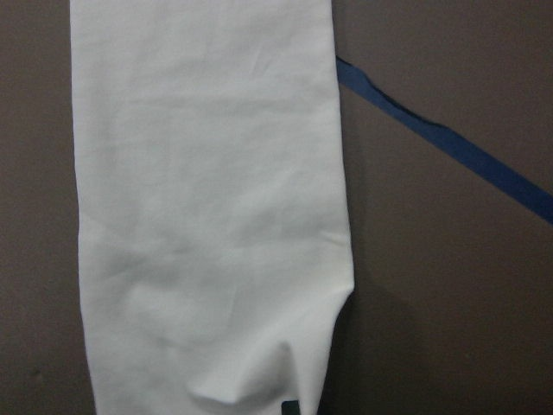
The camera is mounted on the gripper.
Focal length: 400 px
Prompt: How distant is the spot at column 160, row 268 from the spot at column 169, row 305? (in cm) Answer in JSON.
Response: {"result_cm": 1.8}

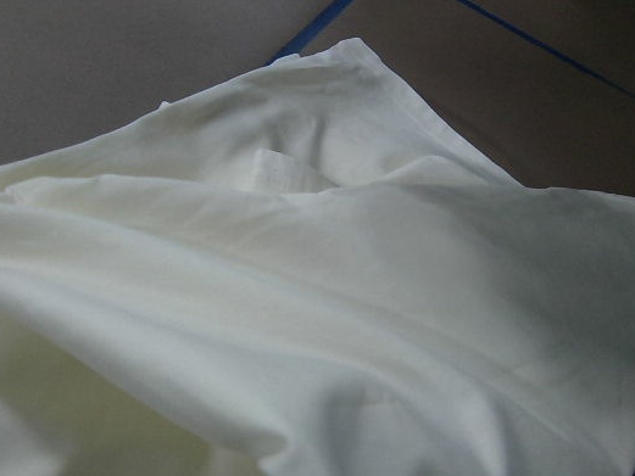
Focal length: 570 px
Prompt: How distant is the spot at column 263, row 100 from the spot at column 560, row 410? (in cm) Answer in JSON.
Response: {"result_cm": 21.9}

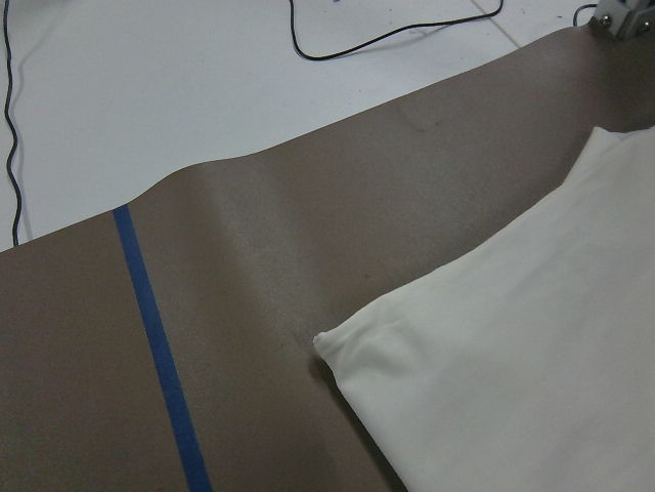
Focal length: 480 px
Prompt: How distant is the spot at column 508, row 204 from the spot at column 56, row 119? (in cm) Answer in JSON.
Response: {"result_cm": 46.0}

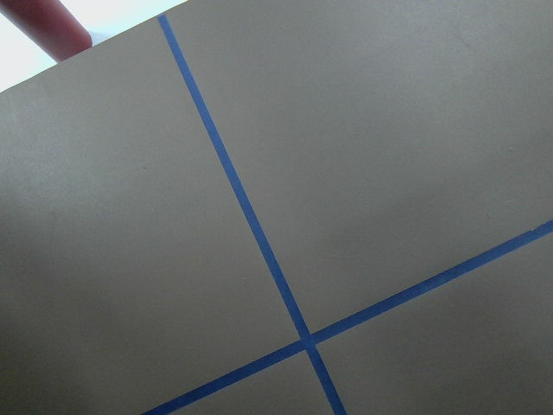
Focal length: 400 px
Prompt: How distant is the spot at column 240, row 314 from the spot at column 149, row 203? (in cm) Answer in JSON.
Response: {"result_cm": 14.8}

